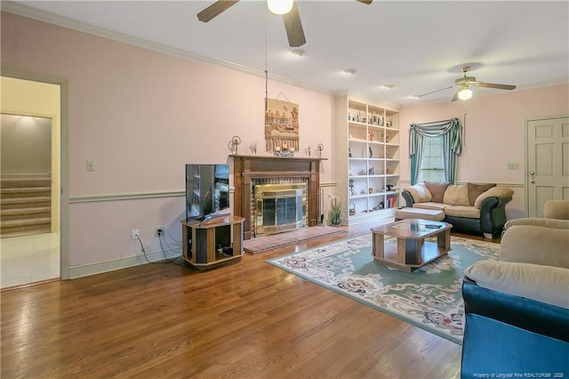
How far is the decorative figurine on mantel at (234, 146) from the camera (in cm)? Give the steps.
Endpoints: (236, 135), (231, 154)
True size ≈ 30.2 cm
Size in pixels = √((236 − 231)² + (154 − 135)²) = 20 px
Focal length ≈ 290 px
Depth = focal length × true size ÷ size in pixels = 290 × 30.2 ÷ 20 = 437.9 cm
